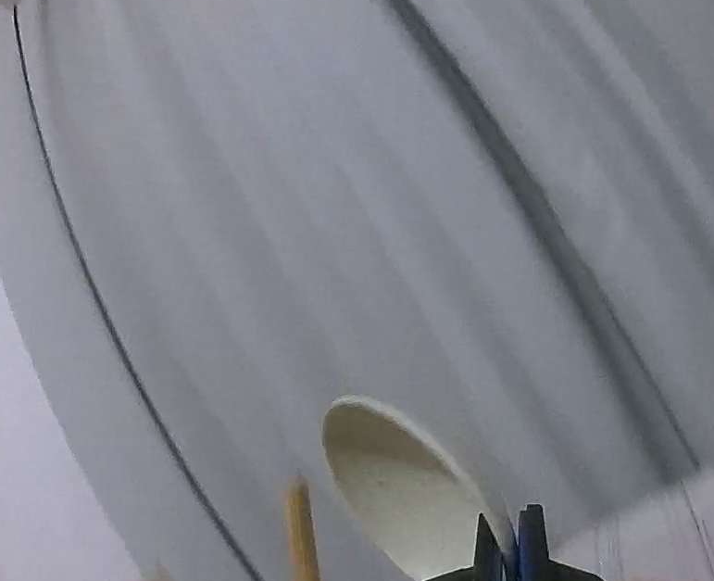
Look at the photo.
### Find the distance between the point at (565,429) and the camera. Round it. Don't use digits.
ninety-seven centimetres

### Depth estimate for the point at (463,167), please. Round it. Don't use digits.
one hundred three centimetres

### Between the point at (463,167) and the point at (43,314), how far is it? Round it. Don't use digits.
ninety-six centimetres

